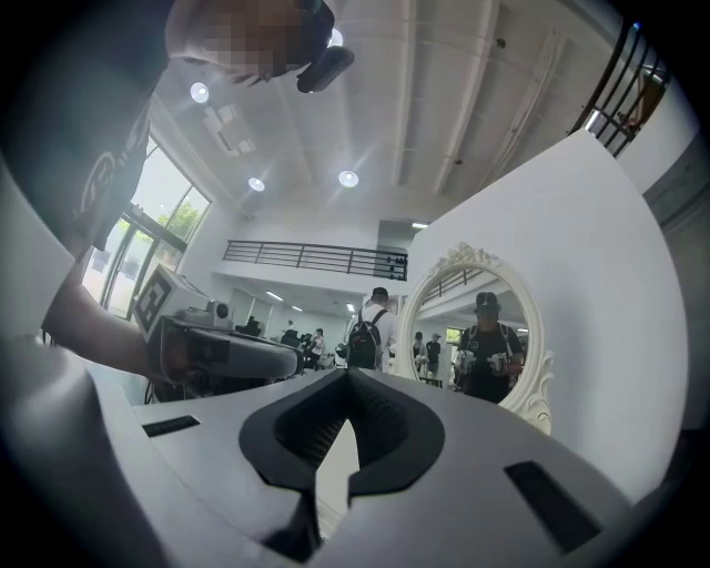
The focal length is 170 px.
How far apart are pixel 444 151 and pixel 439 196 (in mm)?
1545

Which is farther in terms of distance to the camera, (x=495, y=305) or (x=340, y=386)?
(x=495, y=305)

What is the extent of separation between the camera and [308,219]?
474.3cm

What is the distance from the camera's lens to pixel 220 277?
4515mm

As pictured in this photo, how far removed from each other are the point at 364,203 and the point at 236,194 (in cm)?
409.4

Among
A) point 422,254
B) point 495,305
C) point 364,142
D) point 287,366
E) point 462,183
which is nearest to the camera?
point 287,366

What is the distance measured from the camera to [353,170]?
13.713 feet

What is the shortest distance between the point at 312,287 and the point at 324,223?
1.940 meters

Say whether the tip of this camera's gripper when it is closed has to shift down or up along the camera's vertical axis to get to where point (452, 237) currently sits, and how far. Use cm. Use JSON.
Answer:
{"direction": "up", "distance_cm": 56.6}

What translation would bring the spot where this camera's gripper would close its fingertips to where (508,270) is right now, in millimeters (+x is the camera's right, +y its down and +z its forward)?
(568, -101, 371)

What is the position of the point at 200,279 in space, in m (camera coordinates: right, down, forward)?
(-4.406, -0.126, 3.826)

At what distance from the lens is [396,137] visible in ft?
10.679

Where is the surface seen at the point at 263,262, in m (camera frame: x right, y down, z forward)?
(-2.517, -0.588, 4.339)

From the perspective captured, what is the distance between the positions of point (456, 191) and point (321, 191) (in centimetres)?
426.9

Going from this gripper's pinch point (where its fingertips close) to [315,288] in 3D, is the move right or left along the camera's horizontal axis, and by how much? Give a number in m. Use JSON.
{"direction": "left", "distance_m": 0.947}

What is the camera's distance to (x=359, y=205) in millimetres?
4772

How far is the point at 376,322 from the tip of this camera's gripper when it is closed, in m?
1.421

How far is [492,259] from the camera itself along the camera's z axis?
525 mm

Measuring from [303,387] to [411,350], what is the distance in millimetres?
703

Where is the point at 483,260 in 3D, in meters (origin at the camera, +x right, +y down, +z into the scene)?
(0.502, -0.090, 0.552)

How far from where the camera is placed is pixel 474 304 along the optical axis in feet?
1.983

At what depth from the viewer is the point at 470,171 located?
3.593 metres

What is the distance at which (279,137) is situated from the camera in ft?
10.360

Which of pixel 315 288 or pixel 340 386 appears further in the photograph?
pixel 315 288

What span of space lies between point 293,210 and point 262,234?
123.7cm

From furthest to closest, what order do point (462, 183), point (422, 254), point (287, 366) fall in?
point (462, 183), point (422, 254), point (287, 366)

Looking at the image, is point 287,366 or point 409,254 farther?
point 409,254
